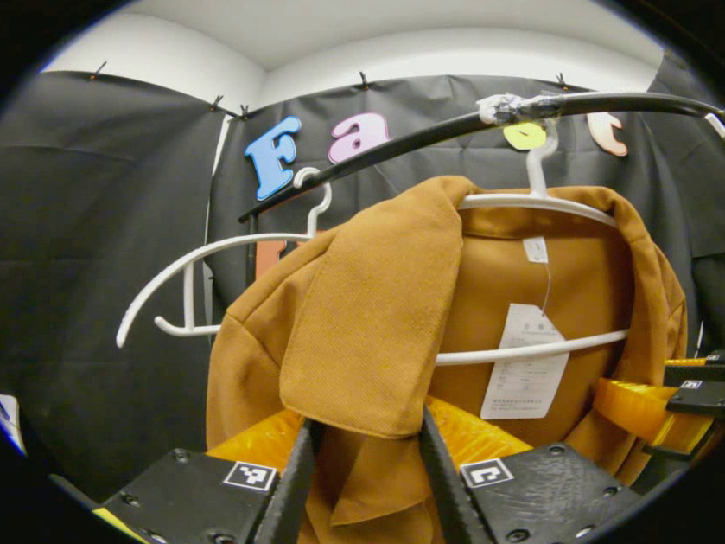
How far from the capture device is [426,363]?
0.094 metres

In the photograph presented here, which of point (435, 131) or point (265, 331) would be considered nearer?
point (265, 331)

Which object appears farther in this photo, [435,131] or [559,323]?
[435,131]

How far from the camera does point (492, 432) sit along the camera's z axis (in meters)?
0.080

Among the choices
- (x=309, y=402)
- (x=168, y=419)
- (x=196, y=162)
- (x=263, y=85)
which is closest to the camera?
(x=309, y=402)

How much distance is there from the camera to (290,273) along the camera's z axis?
0.124 metres

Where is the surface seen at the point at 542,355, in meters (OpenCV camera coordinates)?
(0.099, 0.052, 0.125)

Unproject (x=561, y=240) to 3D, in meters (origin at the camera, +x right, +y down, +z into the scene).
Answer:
(0.112, -0.021, 0.128)

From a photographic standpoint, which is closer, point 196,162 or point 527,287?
point 527,287

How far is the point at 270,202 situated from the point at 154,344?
0.678 m

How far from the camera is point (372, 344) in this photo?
0.096m

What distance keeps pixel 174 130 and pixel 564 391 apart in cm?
119.3

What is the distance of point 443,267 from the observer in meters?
0.104

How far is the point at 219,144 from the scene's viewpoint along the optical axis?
0.891m

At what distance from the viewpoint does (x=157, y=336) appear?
0.653 meters

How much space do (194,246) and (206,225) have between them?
115 millimetres

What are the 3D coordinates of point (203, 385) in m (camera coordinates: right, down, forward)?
(-0.529, 0.417, 0.741)

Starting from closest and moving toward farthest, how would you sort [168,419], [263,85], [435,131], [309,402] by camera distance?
[309,402]
[435,131]
[168,419]
[263,85]

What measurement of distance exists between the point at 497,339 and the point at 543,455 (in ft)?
0.283

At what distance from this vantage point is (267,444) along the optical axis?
0.080m

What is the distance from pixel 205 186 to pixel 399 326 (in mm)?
996

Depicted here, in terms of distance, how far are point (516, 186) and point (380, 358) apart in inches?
27.43

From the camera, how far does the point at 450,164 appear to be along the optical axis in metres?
0.665
